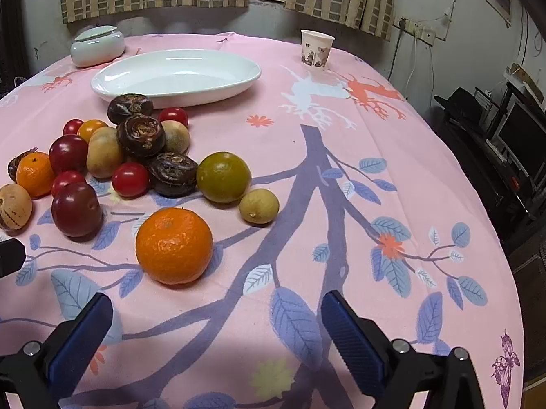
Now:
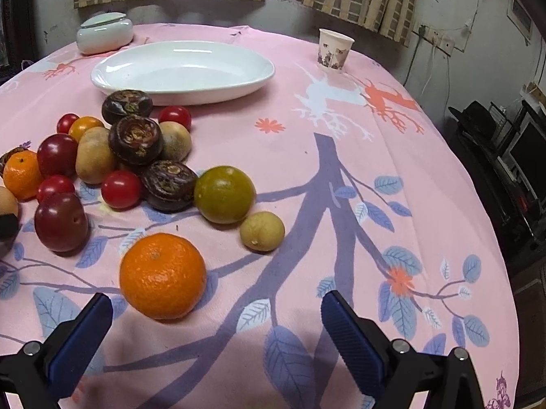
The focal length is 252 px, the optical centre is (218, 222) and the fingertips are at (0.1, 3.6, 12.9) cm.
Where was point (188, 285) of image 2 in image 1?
[198, 246]
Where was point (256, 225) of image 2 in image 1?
[252, 199]
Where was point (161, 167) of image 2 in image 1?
[165, 157]
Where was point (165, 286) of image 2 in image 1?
[179, 247]
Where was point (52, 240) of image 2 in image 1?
[69, 226]
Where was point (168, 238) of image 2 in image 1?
[178, 210]
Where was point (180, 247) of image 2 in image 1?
[189, 216]
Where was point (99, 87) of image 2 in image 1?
[100, 94]
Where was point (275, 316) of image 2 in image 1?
[277, 278]
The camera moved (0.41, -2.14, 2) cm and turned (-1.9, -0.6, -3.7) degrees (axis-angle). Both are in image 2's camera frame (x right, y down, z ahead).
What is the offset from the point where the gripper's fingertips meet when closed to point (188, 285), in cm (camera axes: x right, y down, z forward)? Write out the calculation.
Same point in image 1: (198, 246)
Lens distortion: small
With the camera's turn undone = (198, 246) rotated by (1.9, 0.6, 3.7) degrees = (199, 236)
Shift in y = 236 - 285 = -49 px
Pixels from centre = 236 - 222 = 14 px
Depth = (focal length × move down - pixels from centre × move ahead) / shift = (252 × (-2.14) - 14 × 2) / (-49) = (-539.28 - 28) / (-49) = -567.28 / (-49) = 11.6 cm
Right of the camera = (x - centre x) × depth / focal length = (188 - 218) × 11.6 / 252 = -1.4 cm
Down from the camera = (y - centre y) × depth / focal length = (285 - 222) × 11.6 / 252 = 2.9 cm
Offset = (right, down, depth) - fingertips = (-1.4, 2.9, 11.6) - (0.1, 3.6, 12.9) = (-1.5, -0.7, -1.3) cm
If I closed now, would that point be between the fingertips? yes
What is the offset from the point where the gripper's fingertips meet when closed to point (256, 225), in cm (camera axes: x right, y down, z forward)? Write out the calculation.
Same point in image 1: (252, 199)
Lens distortion: small
With the camera's turn undone = (252, 199) rotated by (1.9, 0.6, 3.7) degrees = (257, 193)
Shift in y = 193 - 225 = -32 px
Pixels from centre = 193 - 222 = -29 px
Depth = (focal length × move down - pixels from centre × move ahead) / shift = (252 × (-2.14) - (-29) × 2) / (-32) = (-539.28 - (-58)) / (-32) = -481.28 / (-32) = 15.0 cm
Right of the camera = (x - centre x) × depth / focal length = (256 - 218) × 15.0 / 252 = 2.3 cm
Down from the camera = (y - centre y) × depth / focal length = (225 - 222) × 15.0 / 252 = 0.2 cm
Offset = (right, down, depth) - fingertips = (2.3, 0.2, 15.0) - (0.1, 3.6, 12.9) = (2.2, -3.4, 2.1) cm
If I closed now, would that point be between the fingertips? no
